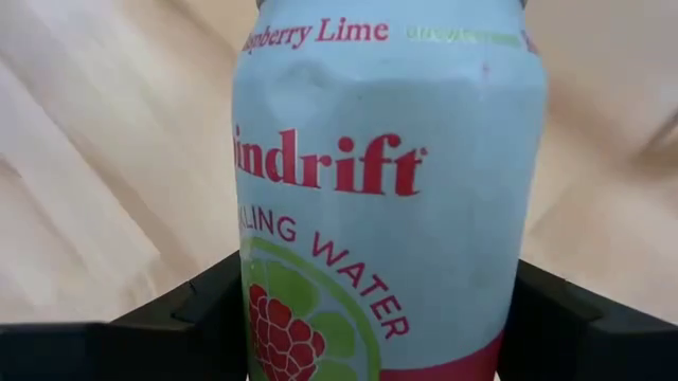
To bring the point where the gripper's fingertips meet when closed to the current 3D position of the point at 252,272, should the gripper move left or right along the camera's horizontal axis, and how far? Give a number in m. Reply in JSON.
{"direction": "left", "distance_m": 0.028}

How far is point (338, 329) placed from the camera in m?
0.066

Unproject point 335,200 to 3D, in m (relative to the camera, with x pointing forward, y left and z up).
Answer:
(0.060, 0.000, -0.001)

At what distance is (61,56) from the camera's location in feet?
0.877

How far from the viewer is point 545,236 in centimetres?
20.7

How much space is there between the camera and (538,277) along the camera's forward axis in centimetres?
7.5

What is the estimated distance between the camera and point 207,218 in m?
0.232

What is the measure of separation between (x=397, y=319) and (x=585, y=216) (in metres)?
0.200

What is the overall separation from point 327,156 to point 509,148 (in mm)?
33

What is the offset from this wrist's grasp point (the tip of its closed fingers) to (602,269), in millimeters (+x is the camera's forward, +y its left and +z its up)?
(92, -147, -27)

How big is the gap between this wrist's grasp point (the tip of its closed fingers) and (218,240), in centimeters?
15.0

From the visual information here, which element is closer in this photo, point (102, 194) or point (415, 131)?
point (415, 131)

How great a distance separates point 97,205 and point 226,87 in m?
0.125

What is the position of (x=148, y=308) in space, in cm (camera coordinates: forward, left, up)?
(6.3, 3.5, -2.1)

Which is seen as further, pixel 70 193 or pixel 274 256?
pixel 70 193

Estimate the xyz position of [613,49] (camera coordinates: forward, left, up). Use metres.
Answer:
(0.222, -0.182, 0.094)

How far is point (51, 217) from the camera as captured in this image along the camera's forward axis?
0.804 ft

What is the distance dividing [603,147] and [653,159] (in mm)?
28

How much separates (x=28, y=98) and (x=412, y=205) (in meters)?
0.334

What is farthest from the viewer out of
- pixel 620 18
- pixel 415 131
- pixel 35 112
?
pixel 35 112

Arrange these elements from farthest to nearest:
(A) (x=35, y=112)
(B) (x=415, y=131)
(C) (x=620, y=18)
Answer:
(A) (x=35, y=112) → (C) (x=620, y=18) → (B) (x=415, y=131)

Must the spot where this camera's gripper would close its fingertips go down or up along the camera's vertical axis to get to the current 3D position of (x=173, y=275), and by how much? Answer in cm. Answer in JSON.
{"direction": "down", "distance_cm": 3.7}

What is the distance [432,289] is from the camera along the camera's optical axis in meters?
0.063

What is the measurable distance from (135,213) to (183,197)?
0.037 m

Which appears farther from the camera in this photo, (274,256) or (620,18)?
(620,18)

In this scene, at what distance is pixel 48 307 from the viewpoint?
234 millimetres

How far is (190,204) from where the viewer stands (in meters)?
0.235
